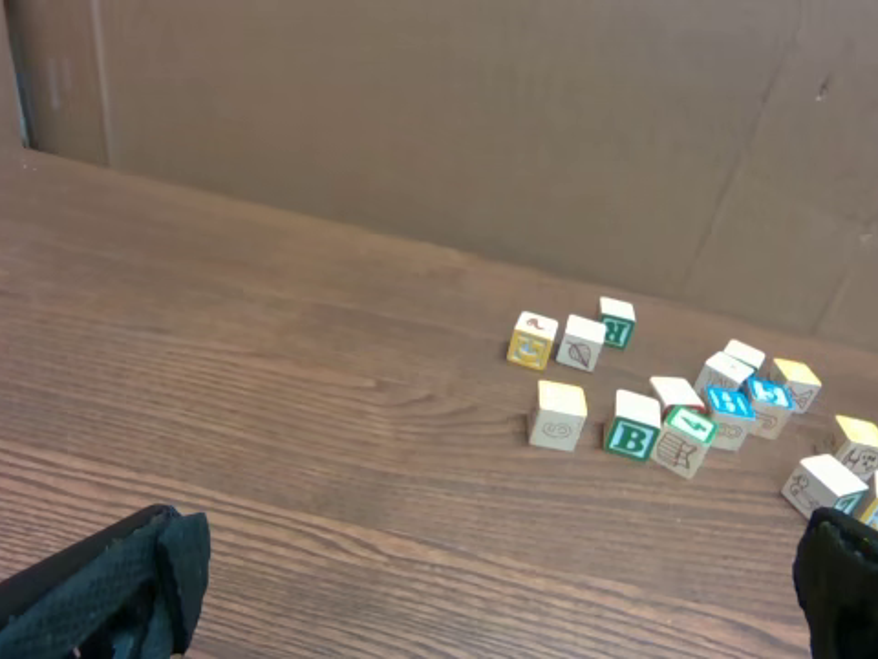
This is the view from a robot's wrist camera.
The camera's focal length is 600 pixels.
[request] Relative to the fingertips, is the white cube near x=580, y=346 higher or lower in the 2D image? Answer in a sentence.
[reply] The white cube near x=580, y=346 is higher in the 2D image.
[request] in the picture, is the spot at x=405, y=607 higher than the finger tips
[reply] No.
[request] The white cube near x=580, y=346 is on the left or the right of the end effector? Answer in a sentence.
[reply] For alignment with the white cube near x=580, y=346, the direction of travel is right.
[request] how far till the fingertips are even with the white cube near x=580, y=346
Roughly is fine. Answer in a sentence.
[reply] Looking down the gripper's axis, the fingertips are behind the white cube near x=580, y=346 by 13 inches.
